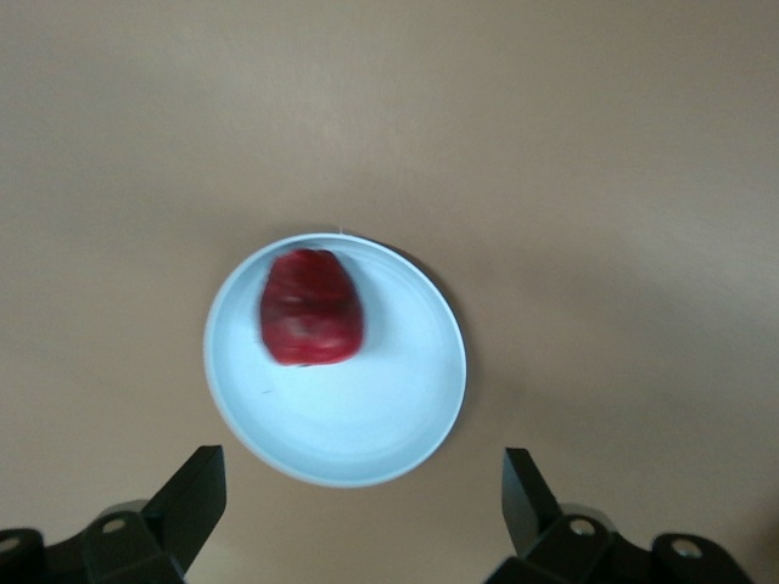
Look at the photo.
Question: Teleop here, how wide is the dark red apple @ [310, 308] so I can set the jaws in inches? Format: JSON
Answer: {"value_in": 2.4}

Question: What depth does the camera see the dark red apple @ [310, 308] at in inches? Format: JSON
Answer: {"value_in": 11.0}

Question: Could you estimate how far the light blue plate @ [335, 426] is from the camera in inches? Format: JSON
Answer: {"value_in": 14.8}

